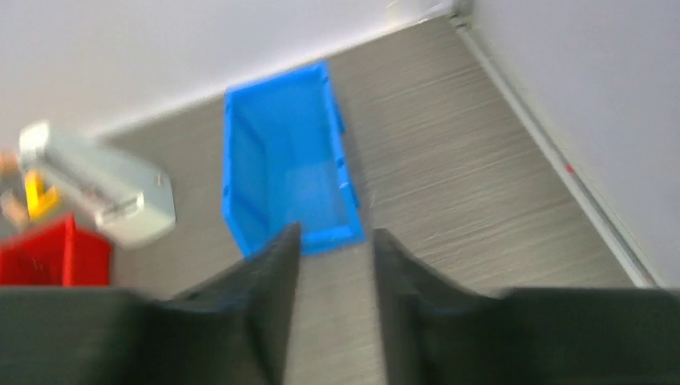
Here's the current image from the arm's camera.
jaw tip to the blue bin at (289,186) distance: 38.5 cm
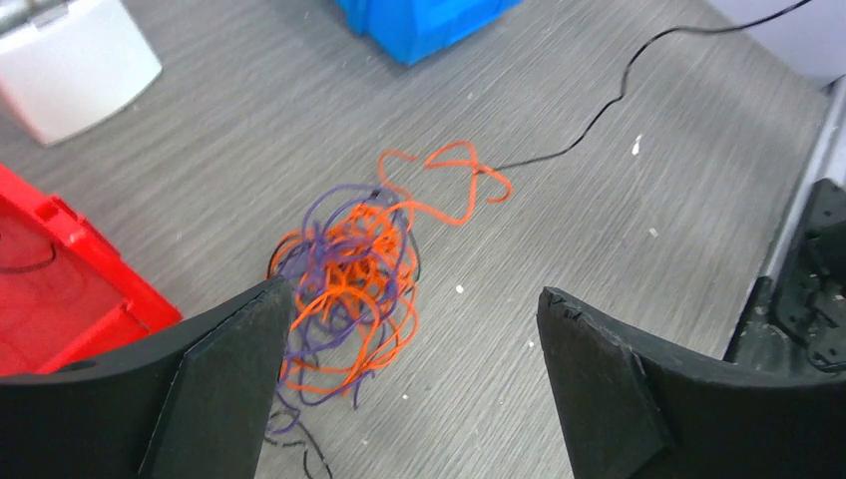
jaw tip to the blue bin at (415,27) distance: 23.1 cm
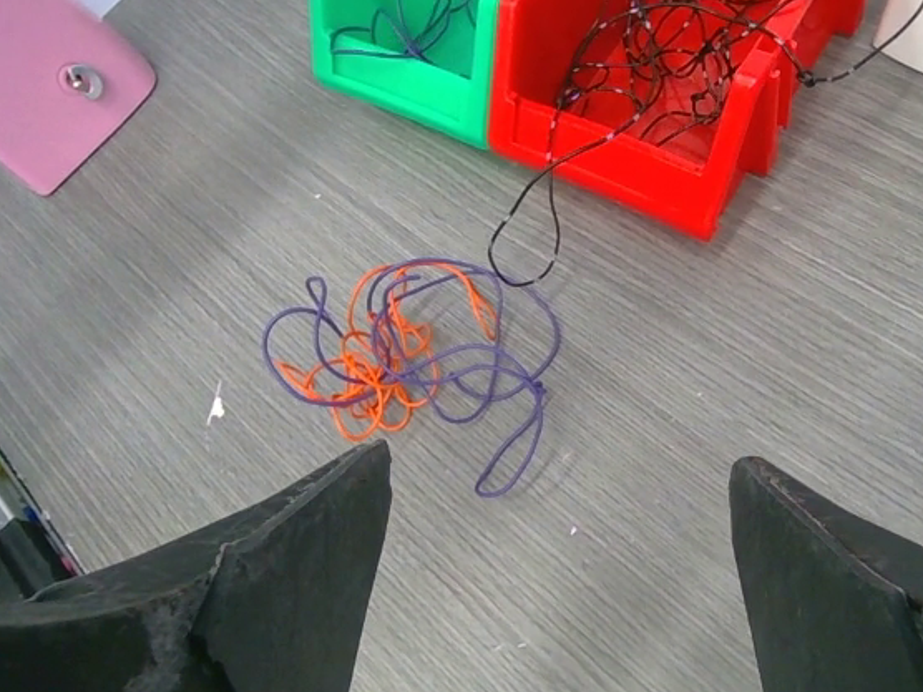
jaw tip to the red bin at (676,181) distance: 18.5 cm
